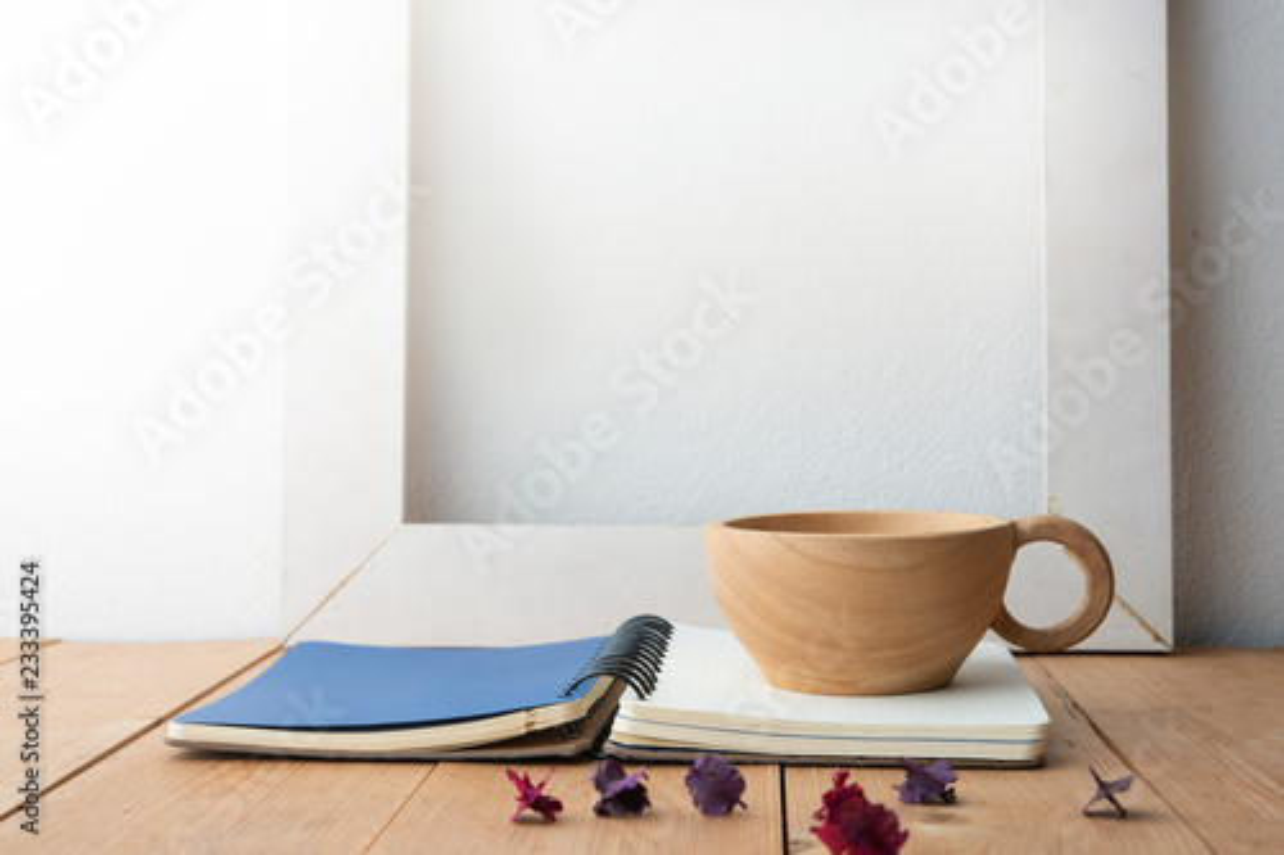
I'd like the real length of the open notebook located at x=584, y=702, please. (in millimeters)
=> It's 275 mm long.
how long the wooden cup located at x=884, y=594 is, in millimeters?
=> It's 125 mm long.
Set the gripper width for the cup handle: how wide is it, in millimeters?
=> 36 mm, roughly.
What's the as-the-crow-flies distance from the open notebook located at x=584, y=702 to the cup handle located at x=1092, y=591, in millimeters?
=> I get 177 mm.
